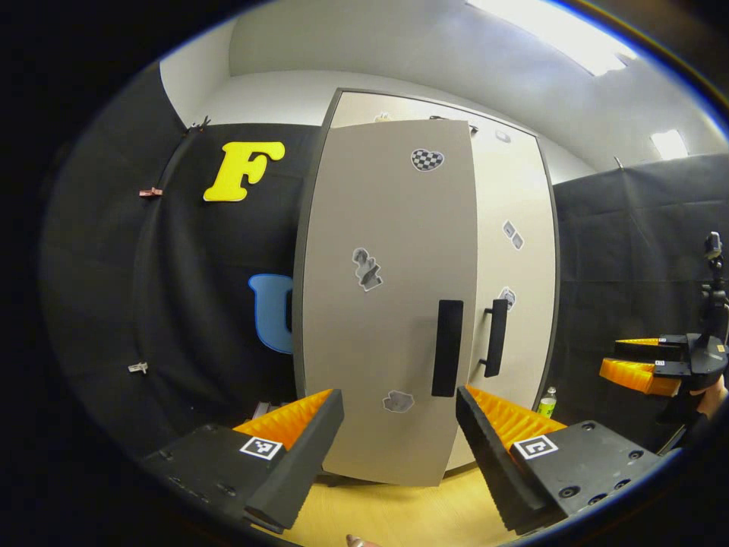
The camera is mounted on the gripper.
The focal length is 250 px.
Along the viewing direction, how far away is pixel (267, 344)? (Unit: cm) approx. 91.1 centimeters
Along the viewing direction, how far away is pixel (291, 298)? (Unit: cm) approx. 95.3 centimeters
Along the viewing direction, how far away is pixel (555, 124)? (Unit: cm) approx. 137.2 centimeters
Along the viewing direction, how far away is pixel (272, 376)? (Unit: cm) approx. 90.2 centimeters
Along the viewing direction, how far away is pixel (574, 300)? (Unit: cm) approx. 80.9 centimeters
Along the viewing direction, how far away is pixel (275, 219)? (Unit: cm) approx. 93.4 centimeters
